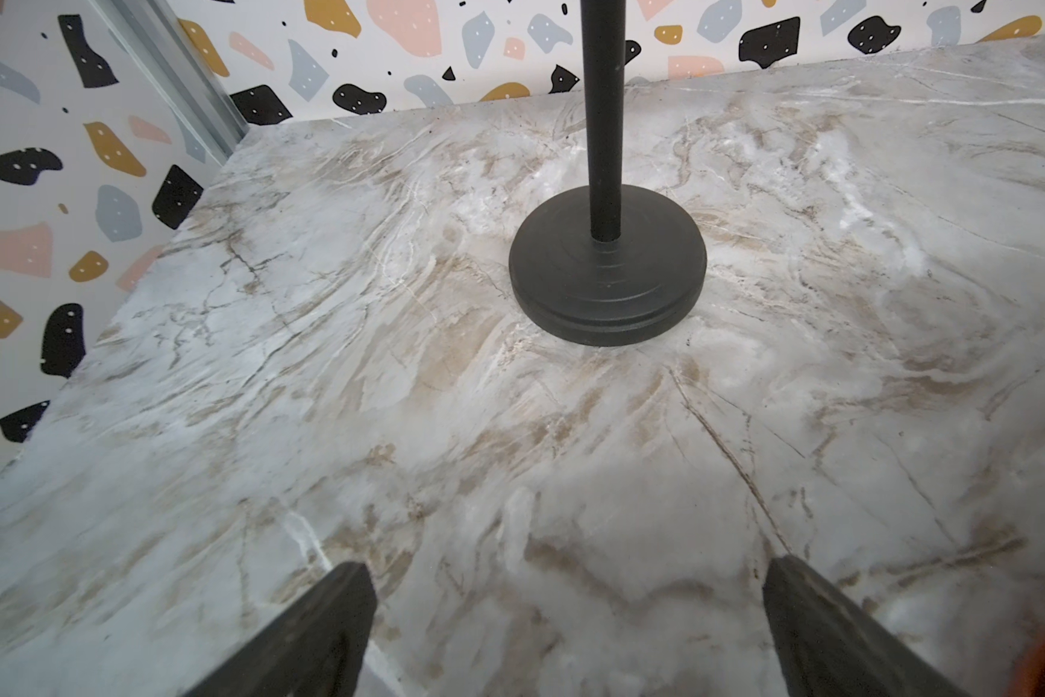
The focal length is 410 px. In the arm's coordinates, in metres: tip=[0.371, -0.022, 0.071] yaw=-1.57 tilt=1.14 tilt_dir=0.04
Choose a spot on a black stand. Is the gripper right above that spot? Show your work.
Black stand: at (606, 274)
Where the gripper would land: (582, 617)
Gap right in the image ≈ 0.016 m
Gap up in the image ≈ 0.141 m
Image right, in the arm's axes = (cos(yaw), sin(yaw)) = (cos(-1.57), sin(-1.57)) = (0.001, -1.000)
Image up, in the arm's axes = (-sin(yaw), cos(yaw)) = (1.000, 0.001)
Move = gap right * image right + gap up * image up = 0.016 * (0.001, -1.000) + 0.141 * (1.000, 0.001) = (0.141, -0.016) m
Goal = tip + move = (0.371, -0.022) + (0.141, -0.016) = (0.512, -0.038) m
Length of the move = sqrt(0.141^2 + (-0.016)^2) = 0.142 m
Lined up (within 0.02 m)? 0.142 >= 0.02, so no
